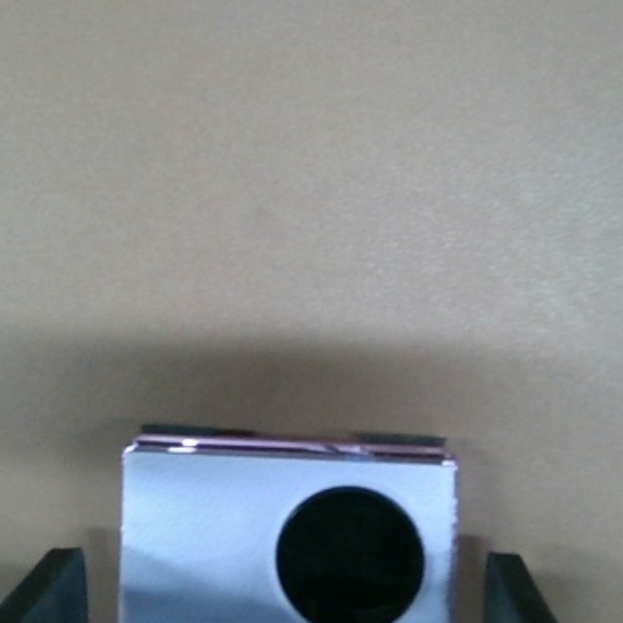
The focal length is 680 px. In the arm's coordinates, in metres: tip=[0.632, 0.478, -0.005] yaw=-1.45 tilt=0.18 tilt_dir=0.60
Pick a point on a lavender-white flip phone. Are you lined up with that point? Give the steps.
Lavender-white flip phone: pixel (283, 601)
Where the gripper would land: (291, 567)
Offset right in the image ≈ 0.001 m
Offset up in the image ≈ 0.000 m
Image right, in the arm's axes = (cos(yaw), sin(yaw)) = (cos(-1.45), sin(-1.45)) = (0.121, -0.993)
Image up, in the arm's axes = (-sin(yaw), cos(yaw)) = (0.993, 0.121)
Move = offset right * image right + offset up * image up = 0.001 * (0.121, -0.993) + 0.000 * (0.993, 0.121) = (0.000, -0.001) m
Target = tip + move = (0.632, 0.478) + (0.000, -0.001) = (0.632, 0.477) m
Length of the move = sqrt(0.000^2 + (-0.001)^2) = 0.001 m
Lined up (within 0.02 m)? 0.001 < 0.02, so yes
